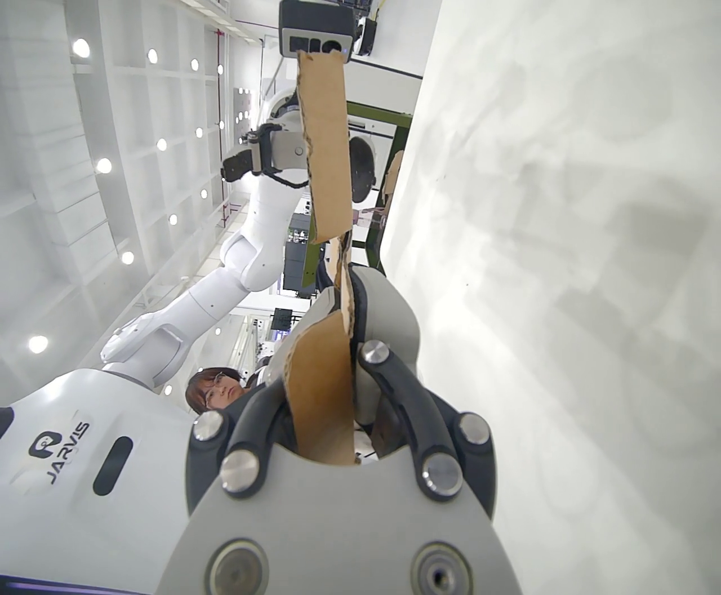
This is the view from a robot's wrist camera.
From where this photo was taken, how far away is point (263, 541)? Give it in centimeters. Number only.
4.7
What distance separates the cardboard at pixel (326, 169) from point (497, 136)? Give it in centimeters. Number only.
26.4
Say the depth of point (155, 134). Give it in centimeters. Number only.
460.6
